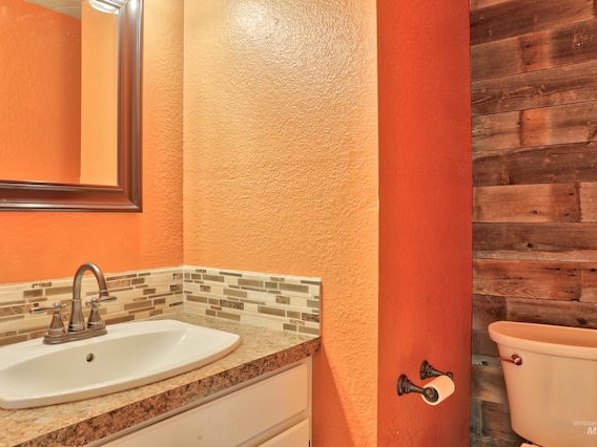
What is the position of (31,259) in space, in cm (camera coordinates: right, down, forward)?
(-69, 9, 114)

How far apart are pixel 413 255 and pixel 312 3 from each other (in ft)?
2.41

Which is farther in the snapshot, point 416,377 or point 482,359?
point 482,359

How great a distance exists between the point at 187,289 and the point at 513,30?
144 cm

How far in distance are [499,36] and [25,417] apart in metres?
1.76

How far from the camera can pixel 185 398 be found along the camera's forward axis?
0.86 m

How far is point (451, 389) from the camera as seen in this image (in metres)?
1.16

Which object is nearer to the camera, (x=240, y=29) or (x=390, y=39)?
(x=390, y=39)

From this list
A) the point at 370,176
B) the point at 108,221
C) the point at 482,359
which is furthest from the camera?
the point at 482,359

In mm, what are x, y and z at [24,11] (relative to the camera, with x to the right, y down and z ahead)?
(-713, -554, 1150)

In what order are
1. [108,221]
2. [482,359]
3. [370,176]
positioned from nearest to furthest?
1. [370,176]
2. [108,221]
3. [482,359]

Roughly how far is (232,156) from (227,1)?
1.61ft

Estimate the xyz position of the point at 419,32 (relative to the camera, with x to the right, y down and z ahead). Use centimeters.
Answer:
(35, -55, 130)

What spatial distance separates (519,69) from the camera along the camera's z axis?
156cm

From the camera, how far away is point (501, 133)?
62.7 inches

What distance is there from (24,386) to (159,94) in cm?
94

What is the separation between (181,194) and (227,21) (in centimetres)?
58

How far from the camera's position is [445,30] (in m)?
1.46

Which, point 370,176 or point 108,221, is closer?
point 370,176

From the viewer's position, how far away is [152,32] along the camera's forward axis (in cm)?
144

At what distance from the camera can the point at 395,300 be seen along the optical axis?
1.17 meters

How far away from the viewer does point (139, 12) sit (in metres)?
1.39

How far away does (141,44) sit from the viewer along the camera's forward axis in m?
1.40
